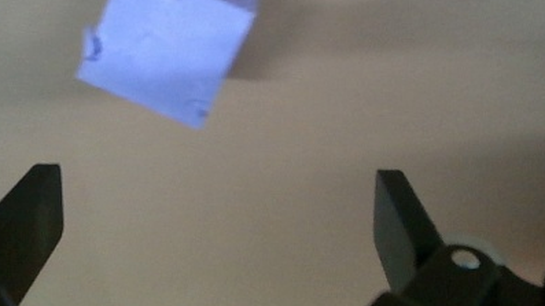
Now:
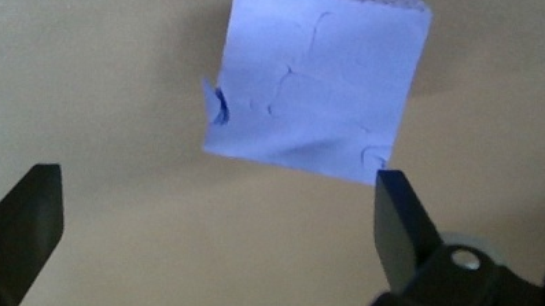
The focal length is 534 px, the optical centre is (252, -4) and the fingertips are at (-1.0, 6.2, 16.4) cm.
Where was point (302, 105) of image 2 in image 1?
[154, 59]
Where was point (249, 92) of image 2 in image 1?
[118, 42]
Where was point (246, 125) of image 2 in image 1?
[111, 65]
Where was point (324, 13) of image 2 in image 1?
out of view
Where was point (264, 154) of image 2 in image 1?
[120, 89]
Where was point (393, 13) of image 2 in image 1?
[227, 8]
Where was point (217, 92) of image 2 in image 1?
[94, 37]
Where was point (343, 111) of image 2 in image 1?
[181, 70]
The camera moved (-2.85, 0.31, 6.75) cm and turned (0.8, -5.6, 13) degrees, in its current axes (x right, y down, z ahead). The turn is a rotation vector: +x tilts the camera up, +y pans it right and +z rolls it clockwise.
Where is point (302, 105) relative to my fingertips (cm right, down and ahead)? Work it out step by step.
Match in image 1: (154, 59)
Lens distortion: small
Corrected for the turn = (154, 59) rotated by (-0.8, 5.6, -13) degrees = (224, 80)
Shift in x = 224 - 302 = -78 px
Pixels from centre = 224 - 252 = -28 px
Depth = (focal length * move right - pixels from centre * move ahead) / shift = (534 * (-2.85) - (-28) * 6.75) / (-78) = (-1521.9 - (-189)) / (-78) = -1332.9 / (-78) = 17.1 cm
Right of the camera = (x - centre x) * depth / focal length = (302 - 252) * 17.1 / 534 = 1.6 cm
Down from the camera = (y - centre y) * depth / focal length = (105 - (-4)) * 17.1 / 534 = 3.5 cm
From the fingertips = (right, down, depth) - fingertips = (1.6, 3.5, 17.1) - (-1.0, 6.2, 16.4) = (2.6, -2.7, 0.7) cm
If I closed now, would that point be between the fingertips? no
